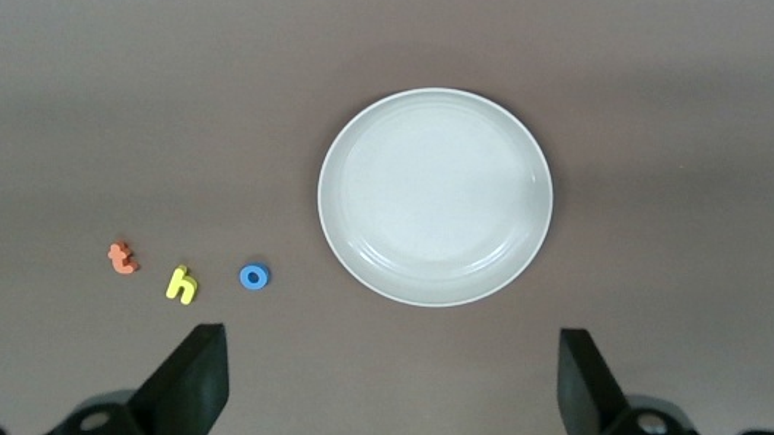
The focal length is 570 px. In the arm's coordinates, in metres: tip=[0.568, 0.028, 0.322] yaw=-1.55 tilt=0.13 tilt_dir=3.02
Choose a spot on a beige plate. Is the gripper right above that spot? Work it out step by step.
Beige plate: at (435, 197)
Spot straight below the gripper: (425, 113)
Error right in the picture ≈ 0.007 m
Error up in the picture ≈ -0.076 m
Picture right, in the arm's axes = (cos(yaw), sin(yaw)) = (cos(-1.55), sin(-1.55)) = (0.021, -1.000)
Picture up, in the arm's axes = (-sin(yaw), cos(yaw)) = (1.000, 0.021)
Move = error right × picture right + error up × picture up = 0.007 × (0.021, -1.000) + (-0.076) × (1.000, 0.021) = (-0.076, -0.009) m
Target = tip + move = (0.568, 0.028) + (-0.076, -0.009) = (0.492, 0.019) m
Length of the move = √((-0.076)² + (-0.009)²) = 0.077 m
Lined up (within 0.02 m)? 0.077 ≥ 0.02, so no
